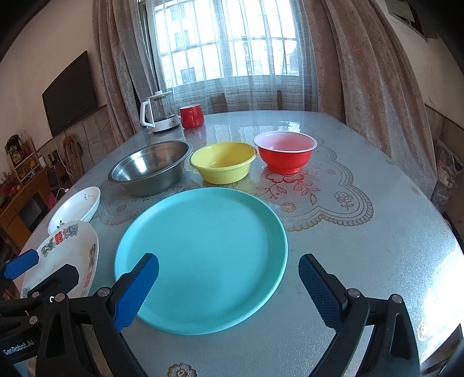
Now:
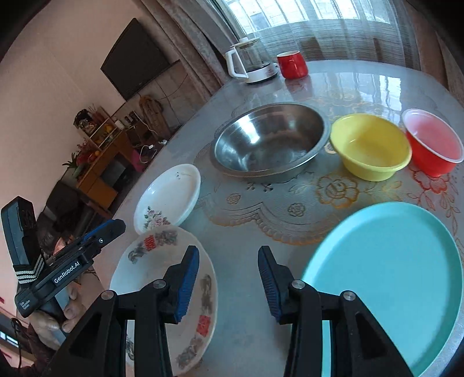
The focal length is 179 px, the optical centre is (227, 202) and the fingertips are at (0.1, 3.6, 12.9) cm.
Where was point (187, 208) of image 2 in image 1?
[88, 212]
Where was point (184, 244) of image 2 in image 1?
[82, 230]
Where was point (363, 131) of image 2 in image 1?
[224, 155]
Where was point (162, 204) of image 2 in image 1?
[71, 218]
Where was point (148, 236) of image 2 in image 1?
[57, 233]
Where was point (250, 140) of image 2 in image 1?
[139, 170]
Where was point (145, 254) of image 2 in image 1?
[54, 247]
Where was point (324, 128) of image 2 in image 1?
[187, 152]
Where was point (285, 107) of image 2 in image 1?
[167, 145]
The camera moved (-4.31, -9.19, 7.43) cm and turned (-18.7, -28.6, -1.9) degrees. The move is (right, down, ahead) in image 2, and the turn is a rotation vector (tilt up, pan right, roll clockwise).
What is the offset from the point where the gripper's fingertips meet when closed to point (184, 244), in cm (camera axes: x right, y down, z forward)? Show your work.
In image 1: (82, 230)
Lens distortion: too large to triangulate
Depth by eye ≈ 20.5 cm
Right of the camera ≈ -5.2 cm
Down from the camera ≈ 4.9 cm
Offset = (right, down, depth) - fingertips = (-5.2, 4.9, 20.5) - (0.1, 3.6, 12.9) = (-5.3, 1.3, 7.6) cm
If I closed now, would that point be between the fingertips? no
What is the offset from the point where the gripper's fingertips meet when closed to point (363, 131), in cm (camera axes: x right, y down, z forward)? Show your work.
In image 1: (224, 155)
Lens distortion: too large to triangulate
Depth by eye ≈ 18.8 cm
Right of the camera ≈ 19.8 cm
Down from the camera ≈ -10.3 cm
Offset = (right, down, depth) - fingertips = (19.8, -10.3, 18.8) - (0.1, 3.6, 12.9) = (19.7, -13.9, 5.9) cm
If I closed now, would that point be between the fingertips? no
